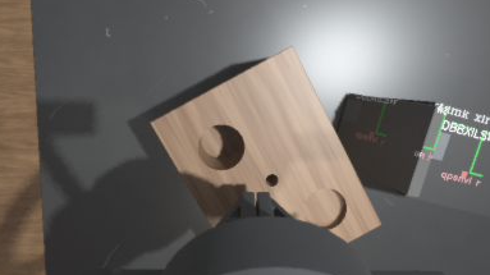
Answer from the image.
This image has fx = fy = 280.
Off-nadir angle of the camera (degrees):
12 deg
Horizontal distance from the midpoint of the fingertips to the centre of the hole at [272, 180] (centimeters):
1.4 centimeters
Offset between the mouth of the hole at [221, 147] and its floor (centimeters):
2.9 centimeters
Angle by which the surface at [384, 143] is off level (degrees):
73 deg
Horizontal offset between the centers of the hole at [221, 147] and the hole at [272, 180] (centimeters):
3.7 centimeters
